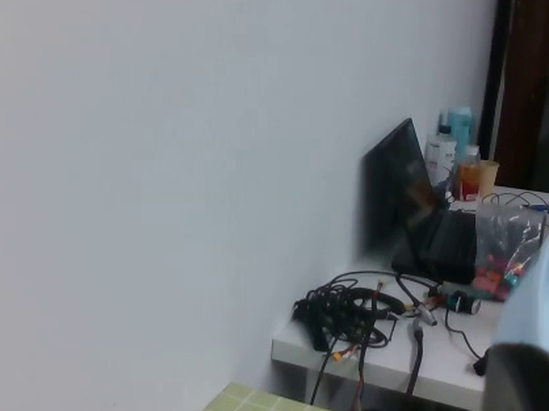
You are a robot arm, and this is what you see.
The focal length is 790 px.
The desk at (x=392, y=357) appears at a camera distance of 97.1 cm.
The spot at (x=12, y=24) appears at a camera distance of 48.9 cm.
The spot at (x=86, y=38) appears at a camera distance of 55.5 cm.
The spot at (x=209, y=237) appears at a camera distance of 77.8 cm.
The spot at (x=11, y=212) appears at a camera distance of 51.5 cm.
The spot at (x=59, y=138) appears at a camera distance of 54.7 cm.
